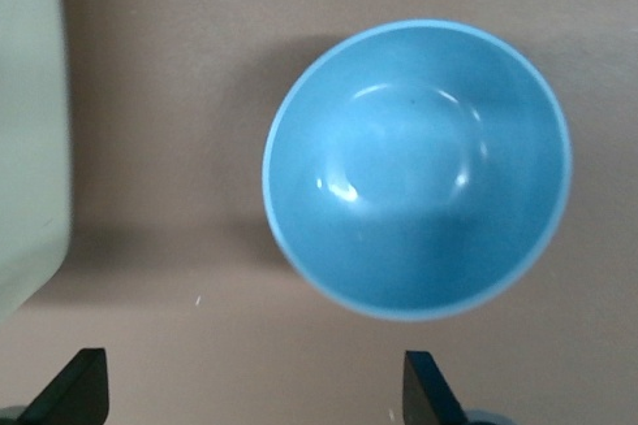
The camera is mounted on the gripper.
1. how do i move the hand so it points straight at the blue bowl at pixel (417, 165), left/right and up/down
[m]
0.078 to the right, 0.066 up
2. Project the fingertip-to-blue bowl at pixel (417, 165) vector onto the approach axis: how long is it? [m] Digits only.
0.103
